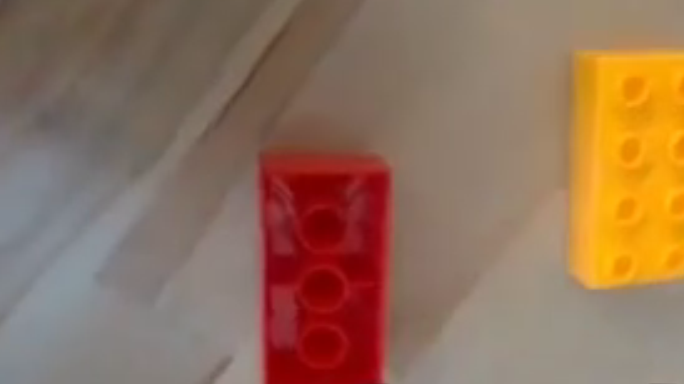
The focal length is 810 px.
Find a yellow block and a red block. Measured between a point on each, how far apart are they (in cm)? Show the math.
Yellow block: at (640, 168), depth ≈ 22.6 cm
Red block: at (325, 278), depth ≈ 21.4 cm
Gap across the image ≈ 9.1 cm
Depth gap = 22.6 - 21.4 = 1.2 cm
Straight-line distance = √(gap across the image² + depth gap²) = √(9.1² + 1.2²) = 9.2 cm
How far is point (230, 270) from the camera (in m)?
0.228
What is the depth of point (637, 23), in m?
0.229
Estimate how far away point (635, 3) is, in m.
0.227
